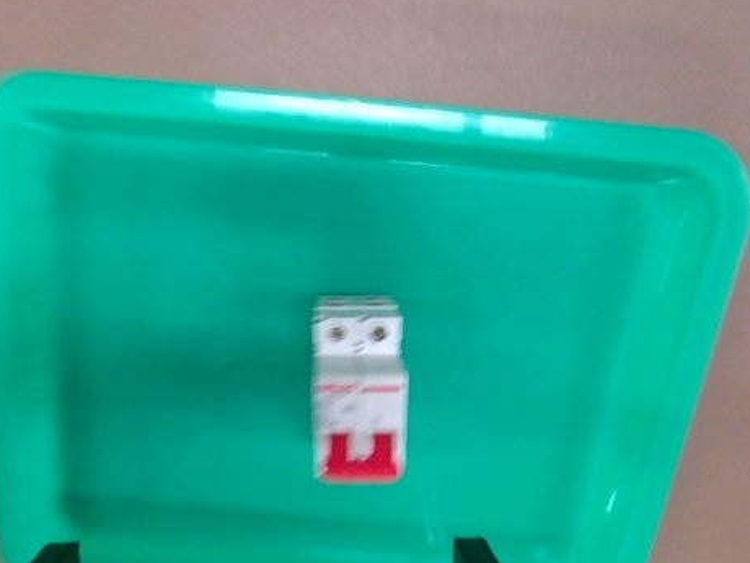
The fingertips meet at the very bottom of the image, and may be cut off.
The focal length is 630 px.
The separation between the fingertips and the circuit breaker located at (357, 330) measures 12.1 cm.
